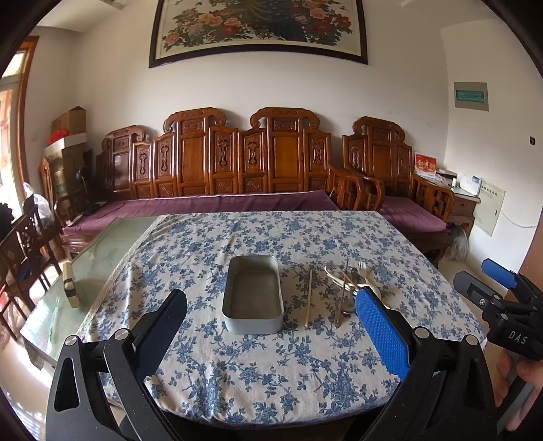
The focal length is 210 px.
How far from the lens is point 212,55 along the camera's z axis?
115.9cm

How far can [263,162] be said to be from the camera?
1.477 m

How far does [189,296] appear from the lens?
0.475 m

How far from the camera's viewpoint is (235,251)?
65.5 centimetres

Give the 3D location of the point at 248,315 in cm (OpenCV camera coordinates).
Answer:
(-5.0, 18.7, 43.5)

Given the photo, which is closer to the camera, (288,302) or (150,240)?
(288,302)

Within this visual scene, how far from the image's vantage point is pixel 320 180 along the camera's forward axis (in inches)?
59.97

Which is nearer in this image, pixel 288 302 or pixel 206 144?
pixel 288 302

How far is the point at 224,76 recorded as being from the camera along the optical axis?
1256 mm

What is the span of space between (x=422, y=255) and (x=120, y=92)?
2.389 meters

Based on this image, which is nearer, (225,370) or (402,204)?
(225,370)

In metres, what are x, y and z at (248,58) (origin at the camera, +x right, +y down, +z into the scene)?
(-0.176, -1.331, 1.196)

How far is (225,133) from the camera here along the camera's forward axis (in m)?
1.411

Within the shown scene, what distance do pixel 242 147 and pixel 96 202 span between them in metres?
1.404

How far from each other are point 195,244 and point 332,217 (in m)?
0.574

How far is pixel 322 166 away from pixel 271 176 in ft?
1.319

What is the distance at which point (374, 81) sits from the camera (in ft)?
4.149
